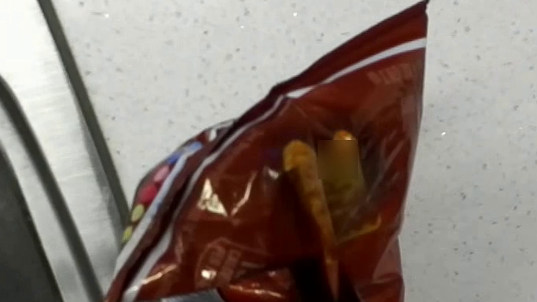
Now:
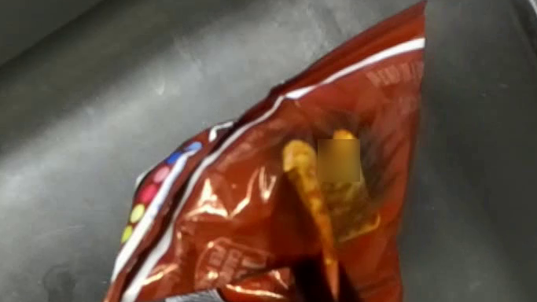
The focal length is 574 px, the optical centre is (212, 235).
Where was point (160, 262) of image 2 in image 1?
moved
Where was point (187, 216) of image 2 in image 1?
moved
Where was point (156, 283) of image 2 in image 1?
moved
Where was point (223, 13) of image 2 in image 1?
out of view
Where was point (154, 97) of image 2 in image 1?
out of view
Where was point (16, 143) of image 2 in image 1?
out of view
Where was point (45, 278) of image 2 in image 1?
out of view
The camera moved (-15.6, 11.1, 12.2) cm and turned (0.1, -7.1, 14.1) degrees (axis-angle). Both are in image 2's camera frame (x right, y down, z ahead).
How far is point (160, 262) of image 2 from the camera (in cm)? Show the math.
Match in image 1: it moved, so can't triangulate
Depth by eye ~ 14.7 cm
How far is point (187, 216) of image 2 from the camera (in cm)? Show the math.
Match in image 1: it moved, so can't triangulate
Depth by eye ~ 14.4 cm
